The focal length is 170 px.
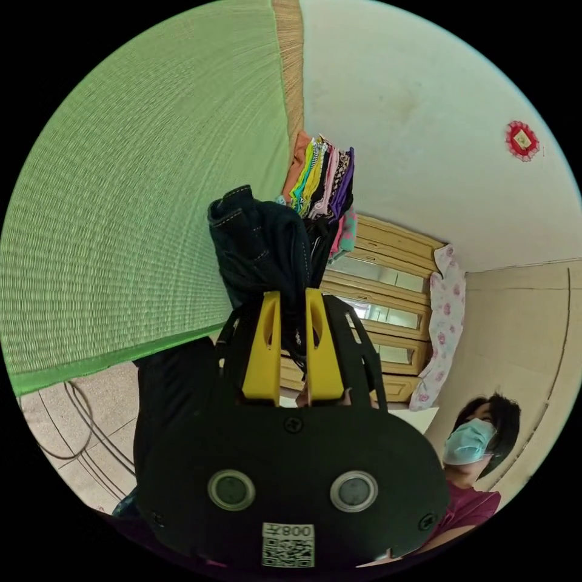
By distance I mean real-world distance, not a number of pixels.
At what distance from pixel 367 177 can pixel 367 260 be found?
894 millimetres

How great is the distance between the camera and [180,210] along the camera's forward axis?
0.223m

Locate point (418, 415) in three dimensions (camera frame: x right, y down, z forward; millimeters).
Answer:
(1727, 1628, 1641)

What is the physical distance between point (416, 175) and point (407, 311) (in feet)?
4.907

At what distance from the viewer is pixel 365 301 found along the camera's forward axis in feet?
6.071

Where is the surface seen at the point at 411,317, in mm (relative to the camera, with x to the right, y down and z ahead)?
(1485, 248, 1835)

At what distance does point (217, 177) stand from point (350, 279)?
1779mm

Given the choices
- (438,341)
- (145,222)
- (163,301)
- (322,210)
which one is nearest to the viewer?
(145,222)

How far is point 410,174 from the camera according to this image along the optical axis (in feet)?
3.298

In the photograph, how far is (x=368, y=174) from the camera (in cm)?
118.8

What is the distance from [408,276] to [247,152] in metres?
2.120

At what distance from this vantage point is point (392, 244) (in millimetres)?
1770

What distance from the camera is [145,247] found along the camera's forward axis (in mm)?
178

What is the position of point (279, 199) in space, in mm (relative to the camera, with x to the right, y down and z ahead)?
(-59, -430, 682)

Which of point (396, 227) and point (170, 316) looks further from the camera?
point (396, 227)

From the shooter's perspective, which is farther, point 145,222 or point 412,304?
point 412,304

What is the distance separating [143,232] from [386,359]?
2.300 m

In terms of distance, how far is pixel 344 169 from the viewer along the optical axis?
2.533ft

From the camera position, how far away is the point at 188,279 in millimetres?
292

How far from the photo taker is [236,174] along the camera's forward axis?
0.348m

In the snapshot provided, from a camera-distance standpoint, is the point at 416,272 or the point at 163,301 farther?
the point at 416,272

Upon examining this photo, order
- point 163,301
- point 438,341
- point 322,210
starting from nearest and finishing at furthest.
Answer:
point 163,301 < point 322,210 < point 438,341

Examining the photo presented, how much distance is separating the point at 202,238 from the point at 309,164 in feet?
2.628
